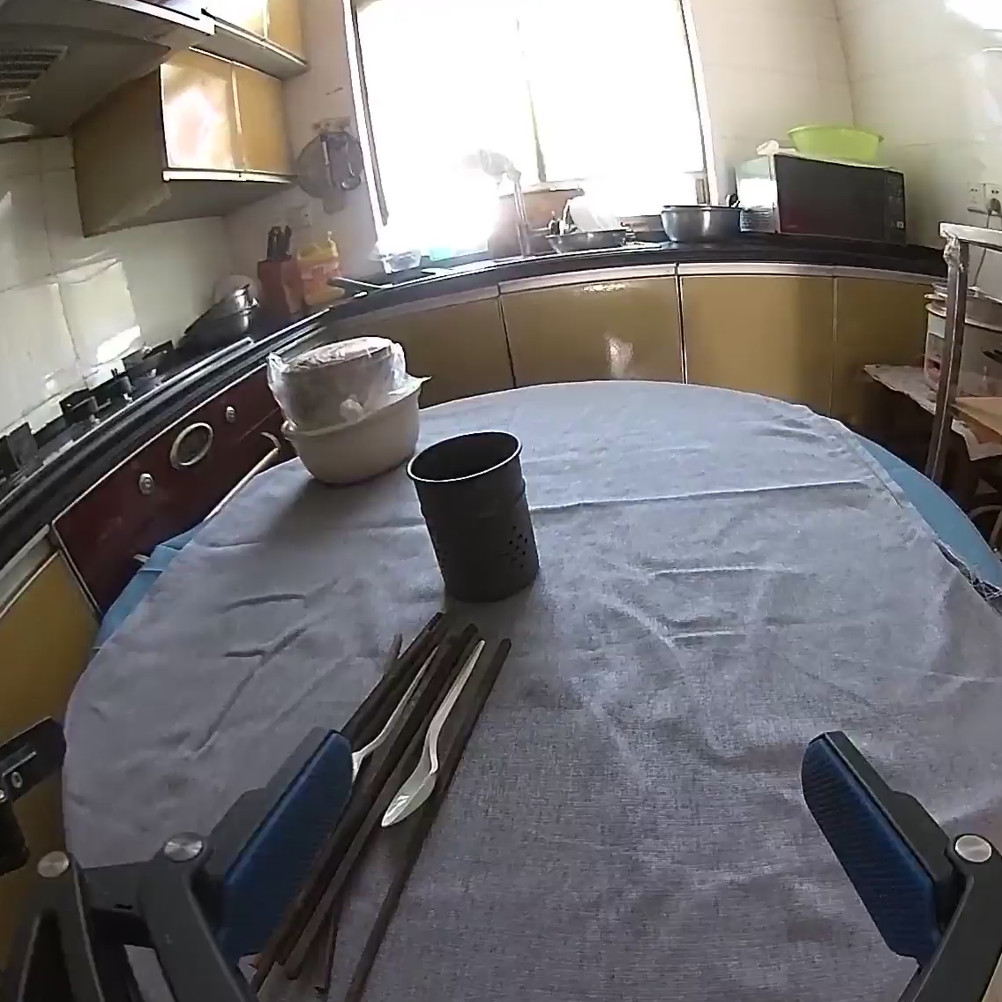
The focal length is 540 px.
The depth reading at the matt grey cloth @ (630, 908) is twenty-one centimetres.
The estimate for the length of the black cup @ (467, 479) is thirteen centimetres.
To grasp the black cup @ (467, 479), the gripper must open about seven centimetres.
